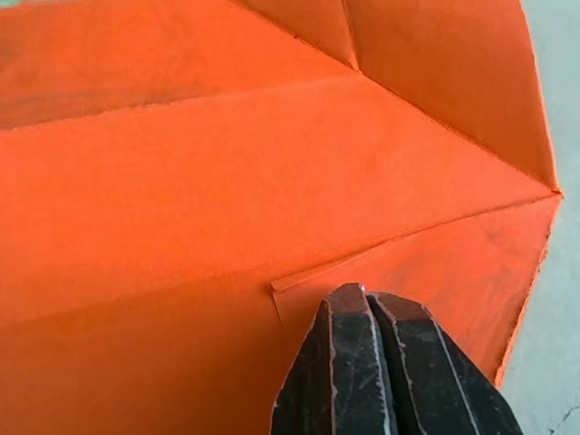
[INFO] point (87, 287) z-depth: 10.8 cm.
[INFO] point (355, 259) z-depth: 11.0 cm.
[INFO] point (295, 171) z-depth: 12.3 cm.
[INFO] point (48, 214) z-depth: 11.8 cm.
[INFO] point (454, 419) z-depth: 6.0 cm.
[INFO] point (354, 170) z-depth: 12.3 cm.
